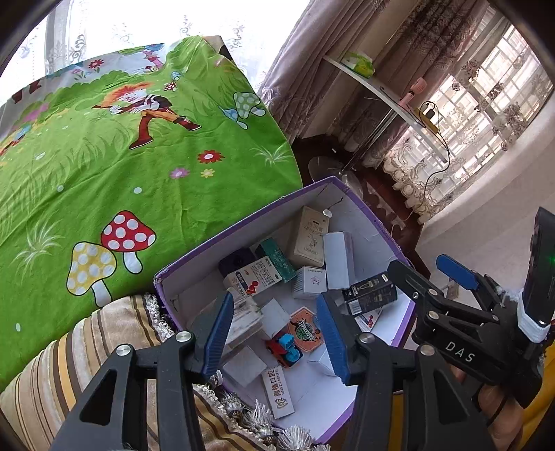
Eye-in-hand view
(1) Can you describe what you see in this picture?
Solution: Black gripper fingers reach over an open purple-rimmed bin full of small boxes and packets, beside a bed with a green cartoon sheet and a striped, tasselled cover.
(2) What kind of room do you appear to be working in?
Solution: A bedroom
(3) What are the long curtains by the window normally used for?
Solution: Covering the window and blocking light
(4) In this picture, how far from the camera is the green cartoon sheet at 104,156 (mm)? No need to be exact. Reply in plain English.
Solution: Around 205 mm.
